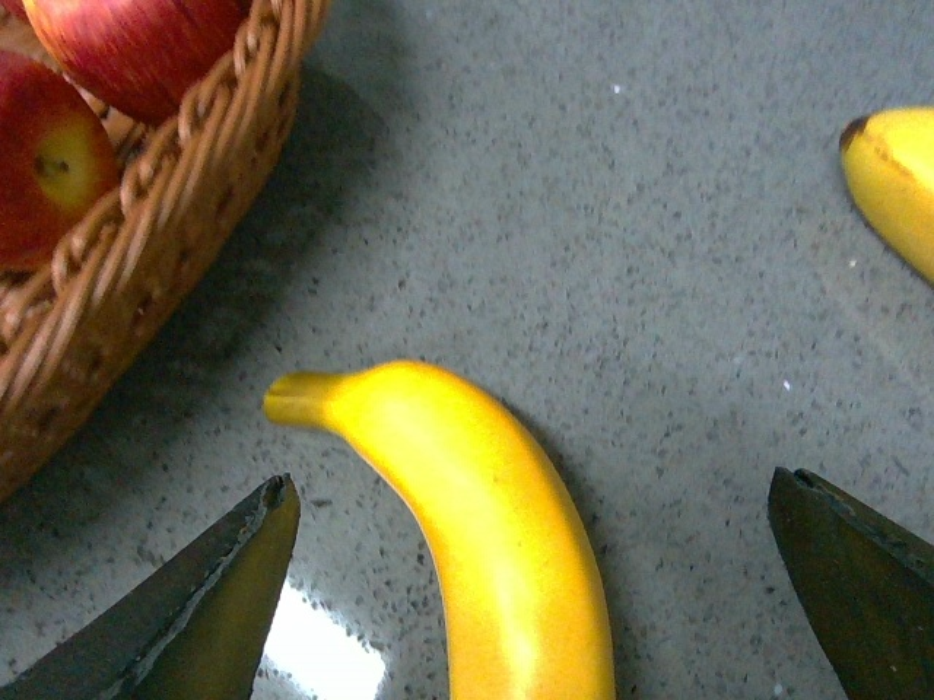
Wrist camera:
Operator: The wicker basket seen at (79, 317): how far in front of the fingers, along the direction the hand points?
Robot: 4.0 centimetres.
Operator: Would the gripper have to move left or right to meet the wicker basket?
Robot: Left.
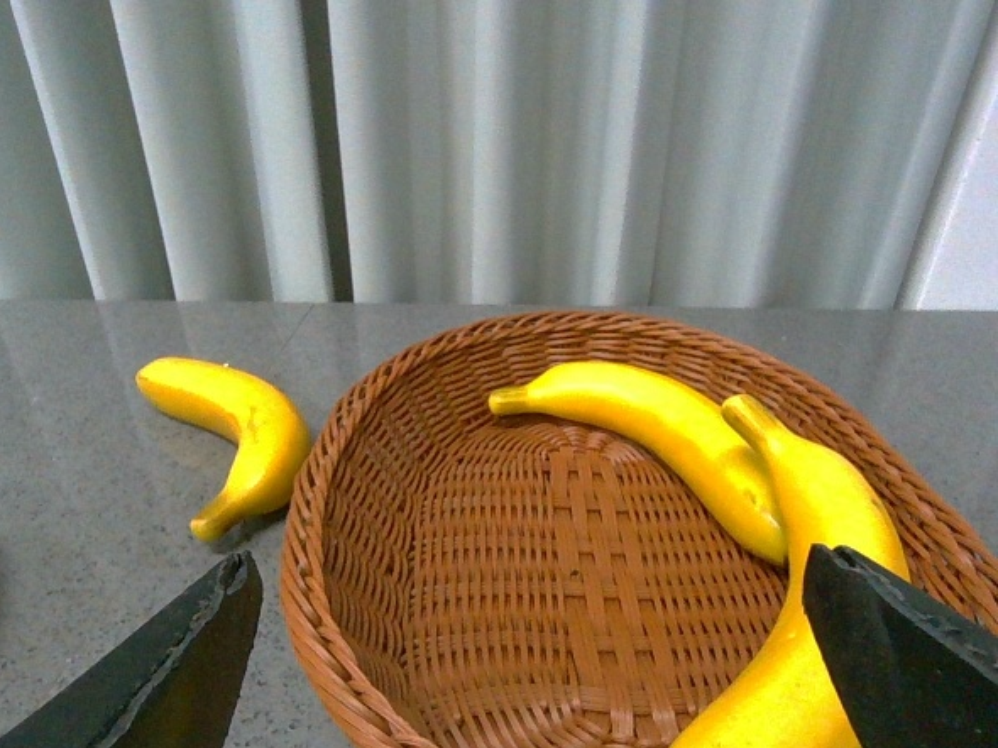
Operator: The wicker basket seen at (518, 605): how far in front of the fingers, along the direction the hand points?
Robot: 13.5 centimetres.
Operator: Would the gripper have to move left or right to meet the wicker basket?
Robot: Right.
